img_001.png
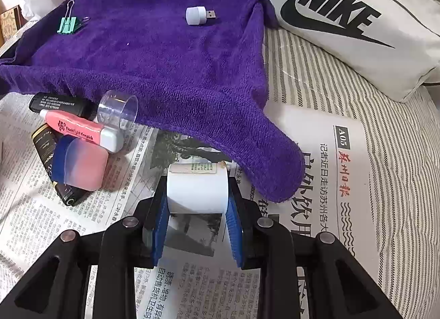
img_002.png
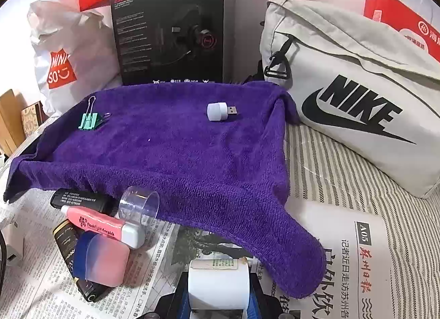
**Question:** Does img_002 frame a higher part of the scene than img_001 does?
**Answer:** Yes

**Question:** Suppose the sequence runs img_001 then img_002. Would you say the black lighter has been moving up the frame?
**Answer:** No

